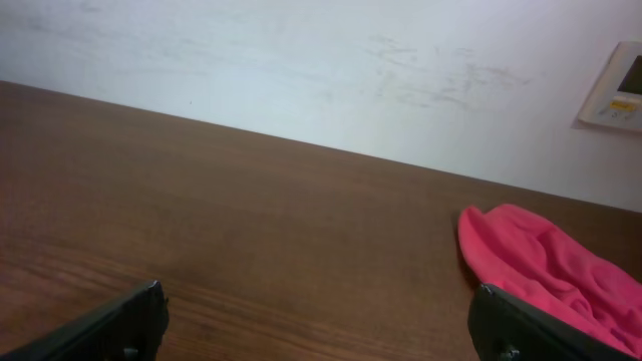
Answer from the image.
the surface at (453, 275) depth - 369 millimeters
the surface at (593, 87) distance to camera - 512 millimeters
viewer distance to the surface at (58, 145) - 488 millimeters
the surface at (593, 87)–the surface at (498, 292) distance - 606 millimeters
